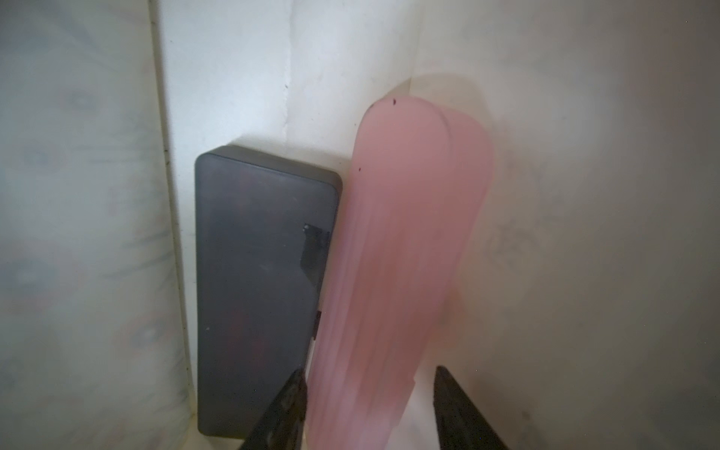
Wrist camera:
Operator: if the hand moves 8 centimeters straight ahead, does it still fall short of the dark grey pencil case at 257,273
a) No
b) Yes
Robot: a
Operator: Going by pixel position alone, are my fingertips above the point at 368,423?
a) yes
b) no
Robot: a
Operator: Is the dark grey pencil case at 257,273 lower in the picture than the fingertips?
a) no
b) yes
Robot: a
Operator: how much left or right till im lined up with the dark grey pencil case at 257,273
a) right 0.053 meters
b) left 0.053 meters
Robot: b
